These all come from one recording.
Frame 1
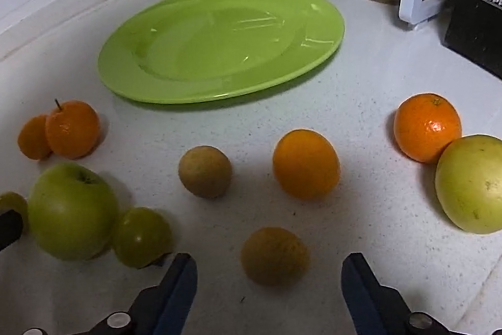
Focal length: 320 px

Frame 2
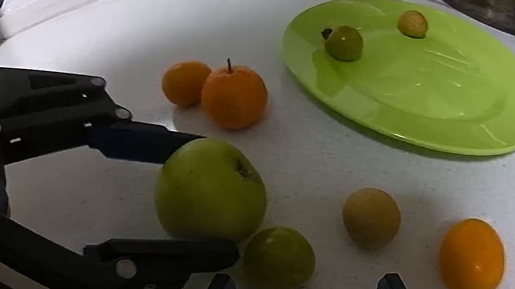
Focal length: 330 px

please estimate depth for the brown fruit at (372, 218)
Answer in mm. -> About 141 mm from the camera.
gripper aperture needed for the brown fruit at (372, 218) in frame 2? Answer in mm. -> I'd say 26 mm.
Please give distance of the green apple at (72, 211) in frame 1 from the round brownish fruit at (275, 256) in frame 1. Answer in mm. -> Roughly 91 mm in a straight line.
